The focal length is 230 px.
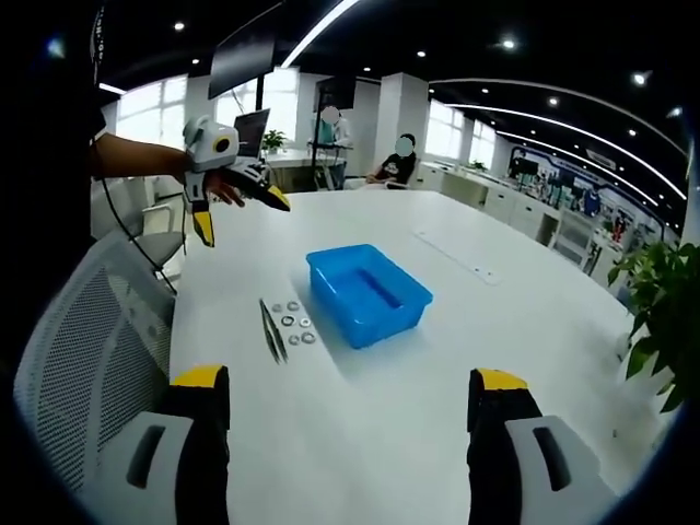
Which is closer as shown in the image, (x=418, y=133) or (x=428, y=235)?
(x=428, y=235)

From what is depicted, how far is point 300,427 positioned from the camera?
180 mm

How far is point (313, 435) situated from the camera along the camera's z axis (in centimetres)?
17.4

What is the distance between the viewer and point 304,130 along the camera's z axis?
153.28 inches

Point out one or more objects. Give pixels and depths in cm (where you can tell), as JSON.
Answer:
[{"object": "mesh office chair", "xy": [93, 350]}, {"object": "container", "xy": [366, 291], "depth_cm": 37.6}, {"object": "distant table", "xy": [468, 188], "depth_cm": 289.2}]

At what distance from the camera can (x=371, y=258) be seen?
0.41 meters

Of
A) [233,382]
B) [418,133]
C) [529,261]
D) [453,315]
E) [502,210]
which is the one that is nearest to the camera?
[233,382]

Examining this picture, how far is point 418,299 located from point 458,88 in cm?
524.9

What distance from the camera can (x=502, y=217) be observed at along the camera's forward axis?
2204mm

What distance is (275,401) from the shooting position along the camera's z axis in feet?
0.65

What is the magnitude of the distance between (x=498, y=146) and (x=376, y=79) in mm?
3848

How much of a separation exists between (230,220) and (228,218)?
0.03 meters

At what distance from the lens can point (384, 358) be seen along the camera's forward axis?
26.6 centimetres

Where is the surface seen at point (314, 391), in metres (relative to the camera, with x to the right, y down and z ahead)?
(-0.040, 0.131, 0.218)

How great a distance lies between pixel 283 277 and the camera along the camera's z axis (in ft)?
1.28

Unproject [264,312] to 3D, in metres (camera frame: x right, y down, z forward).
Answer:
(-0.127, 0.065, 0.313)

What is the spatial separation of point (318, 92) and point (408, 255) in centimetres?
206.5

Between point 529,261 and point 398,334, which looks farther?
point 529,261
